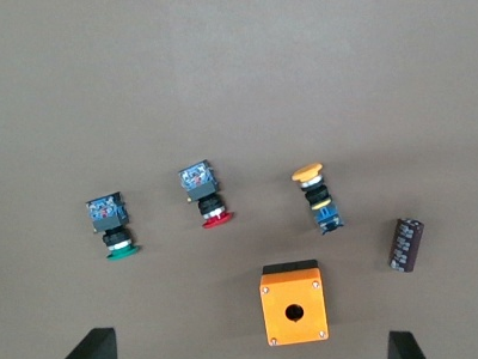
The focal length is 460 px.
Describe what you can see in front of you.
Several small electrical parts are spread out on a plain grey-brown surface. There are three push buttons with green, red and yellow-orange caps, a dark cylindrical part with pale markings, and an orange box with a round hole in it. Two dark gripper tips show at the bottom edge.

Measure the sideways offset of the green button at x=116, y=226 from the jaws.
left: 193 millimetres

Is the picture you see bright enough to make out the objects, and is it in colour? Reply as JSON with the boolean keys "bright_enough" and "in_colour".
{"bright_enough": true, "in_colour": true}

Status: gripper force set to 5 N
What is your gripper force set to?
5 N

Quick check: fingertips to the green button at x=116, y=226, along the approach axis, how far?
394 millimetres

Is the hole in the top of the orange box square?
No, the hole is round.

